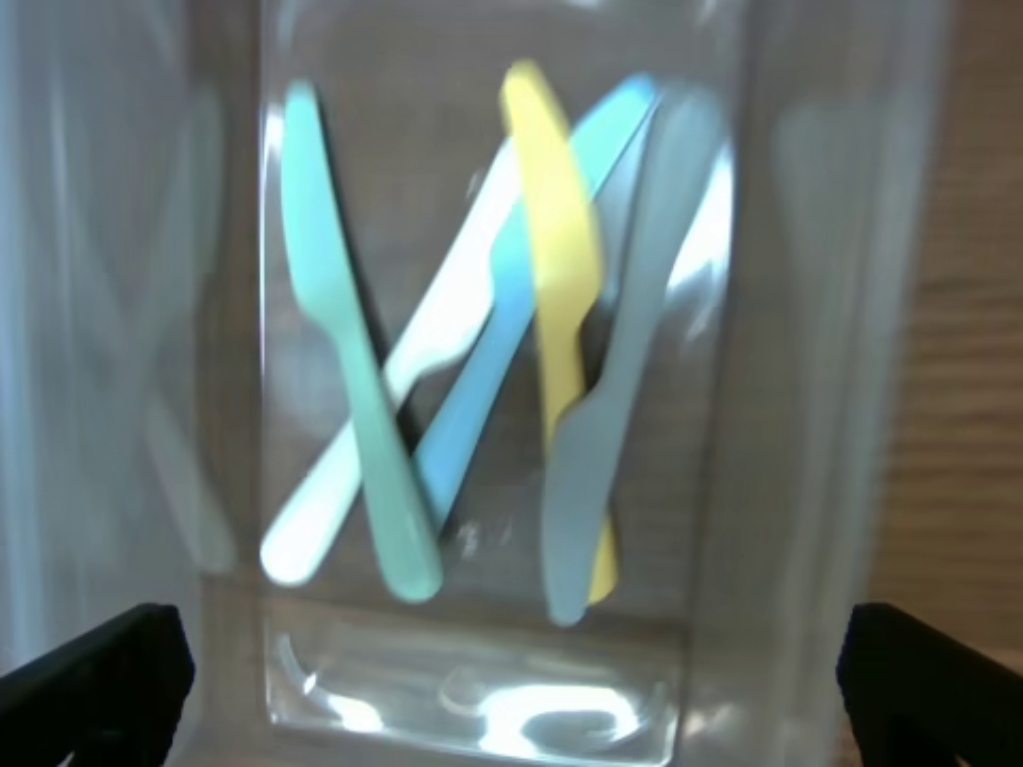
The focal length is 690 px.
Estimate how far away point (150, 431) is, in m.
0.26
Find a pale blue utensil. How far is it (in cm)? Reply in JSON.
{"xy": [604, 135], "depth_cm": 21.8}
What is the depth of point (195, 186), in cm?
24.5
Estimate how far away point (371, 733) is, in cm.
27.1
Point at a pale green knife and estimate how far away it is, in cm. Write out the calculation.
Location: (314, 241)
Opposite edges: (283, 115), (415, 602)
Span in pixels = sqrt((415 - 283)^2 + (602 - 115)^2) = 505 px
True span: about 17.3 cm
Distance from the camera = focal length * true span / span in pixels = 690 * 17.3 / 505 = 23.6 cm
